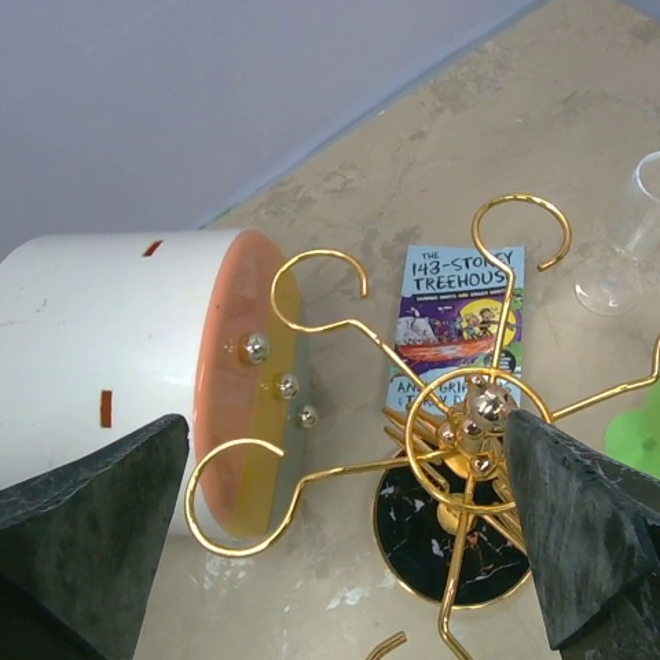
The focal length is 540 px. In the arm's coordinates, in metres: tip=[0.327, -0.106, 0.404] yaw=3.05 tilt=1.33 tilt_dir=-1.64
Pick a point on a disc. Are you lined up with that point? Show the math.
Disc: pixel (414, 542)
Where the gripper would land if lowered vertically: (405, 561)
Error right in the image ≈ 0.010 m
Error up in the image ≈ 0.015 m
Image right, in the arm's axes = (cos(yaw), sin(yaw)) = (cos(3.05), sin(3.05)) = (-0.996, 0.091)
Image up, in the arm's axes = (-sin(yaw), cos(yaw)) = (-0.091, -0.996)
Move = error right × image right + error up × image up = 0.010 × (-0.996, 0.091) + 0.015 × (-0.091, -0.996) = (-0.011, -0.014) m
Target = tip + move = (0.327, -0.106) + (-0.011, -0.014) = (0.316, -0.120) m
Distance to move = √((-0.011)² + (-0.014)²) = 0.018 m
Lined up (within 0.02 m)? 0.018 < 0.02, so yes
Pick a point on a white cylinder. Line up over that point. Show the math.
White cylinder: pixel (96, 336)
Where the gripper would land if lowered vertically: (405, 561)
Error right in the image ≈ -0.172 m
Error up in the image ≈ 0.106 m
Image right, in the arm's axes = (cos(yaw), sin(yaw)) = (cos(3.05), sin(3.05)) = (-0.996, 0.091)
Image up, in the arm's axes = (-sin(yaw), cos(yaw)) = (-0.091, -0.996)
Move = error right × image right + error up × image up = -0.172 × (-0.996, 0.091) + 0.106 × (-0.091, -0.996) = (0.162, -0.121) m
Target = tip + move = (0.327, -0.106) + (0.162, -0.121) = (0.489, -0.227) m
Distance to move = √(0.162² + (-0.121)²) = 0.202 m
Lined up before moving (within 0.02 m)? 0.202 ≥ 0.02, so no
